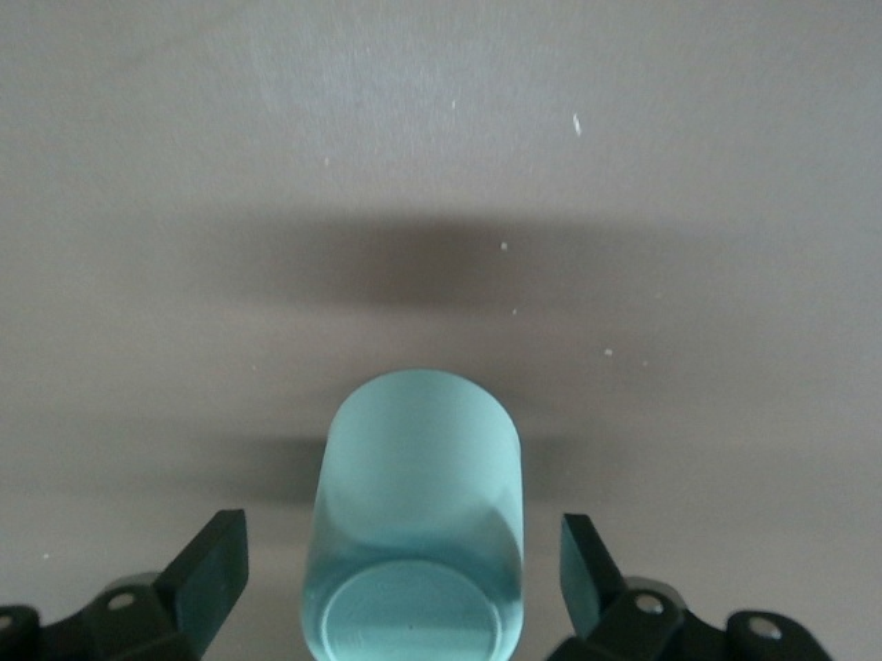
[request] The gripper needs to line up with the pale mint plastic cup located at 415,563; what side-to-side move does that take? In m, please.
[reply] right 0.004
